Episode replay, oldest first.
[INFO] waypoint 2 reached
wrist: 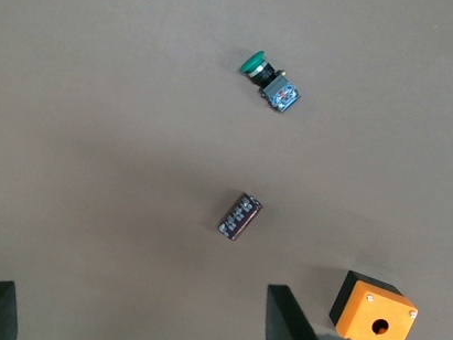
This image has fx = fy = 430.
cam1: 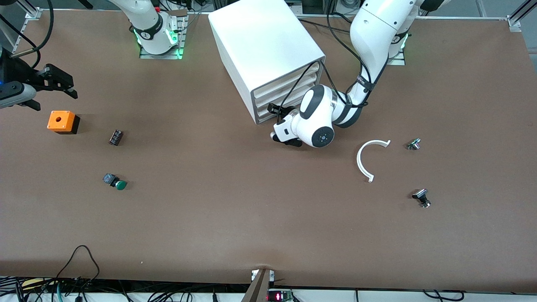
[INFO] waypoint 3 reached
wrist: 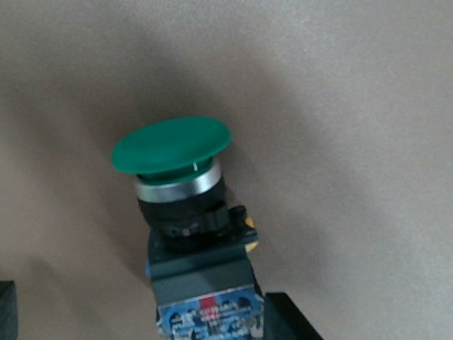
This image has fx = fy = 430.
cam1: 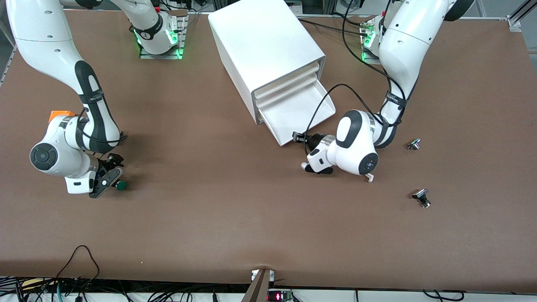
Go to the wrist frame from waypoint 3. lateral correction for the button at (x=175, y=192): 11 millimeters to the right
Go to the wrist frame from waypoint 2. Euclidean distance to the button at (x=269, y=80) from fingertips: 437 millimeters
